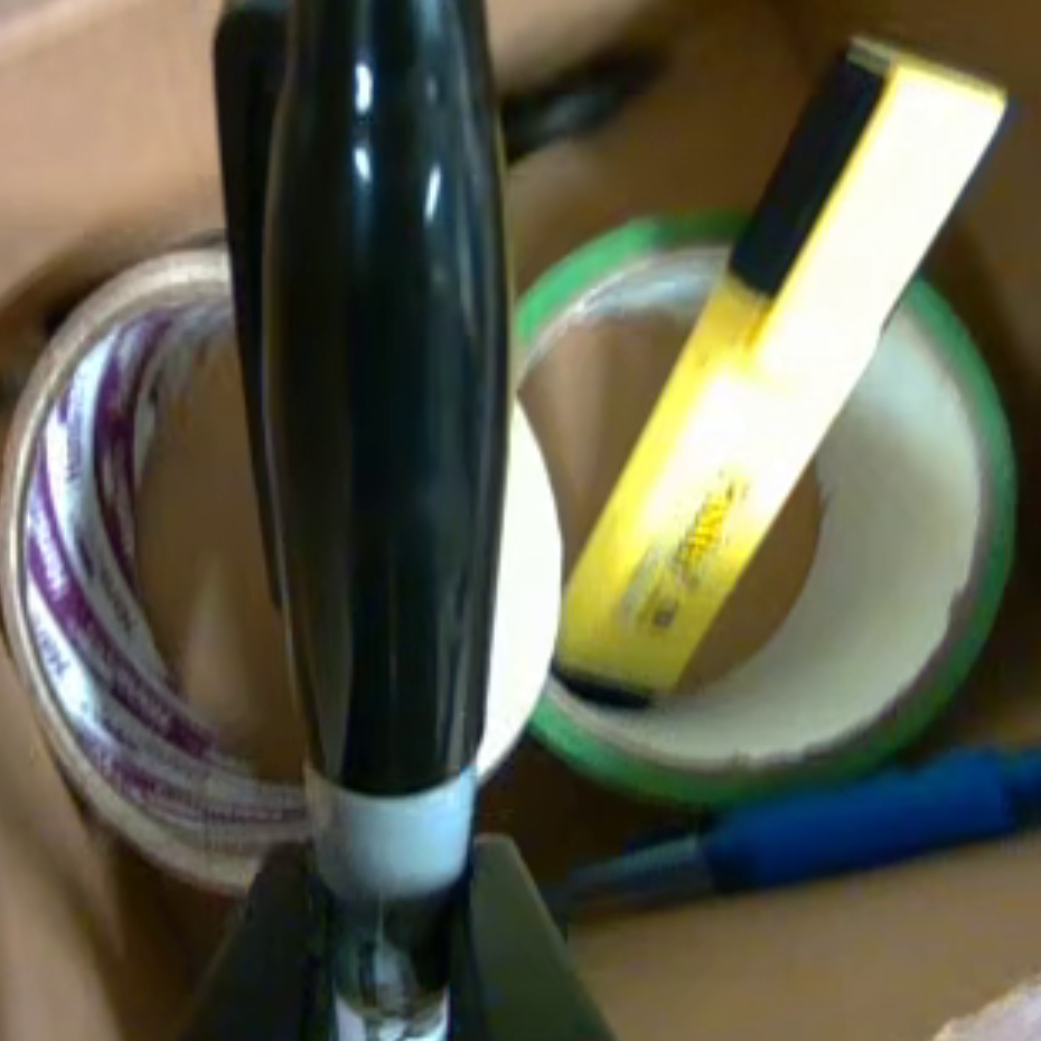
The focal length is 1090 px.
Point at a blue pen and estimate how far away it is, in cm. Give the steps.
Location: (911, 814)
Opposite edges: (839, 788), (860, 872)
Size in pixels = √((860 − 839)² + (872 − 788)²) = 87 px
Physical size ≈ 1.1 cm
Distance from the camera = focal length × physical size / size in pixels = 1090 × 1.1 / 87 = 13.8 cm
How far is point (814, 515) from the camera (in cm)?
21.2
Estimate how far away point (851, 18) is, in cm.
19.6
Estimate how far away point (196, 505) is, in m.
0.203
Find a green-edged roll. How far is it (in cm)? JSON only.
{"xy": [955, 545], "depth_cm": 17.1}
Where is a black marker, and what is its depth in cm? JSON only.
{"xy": [381, 411], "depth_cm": 5.4}
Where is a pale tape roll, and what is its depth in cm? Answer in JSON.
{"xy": [88, 696], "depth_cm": 17.6}
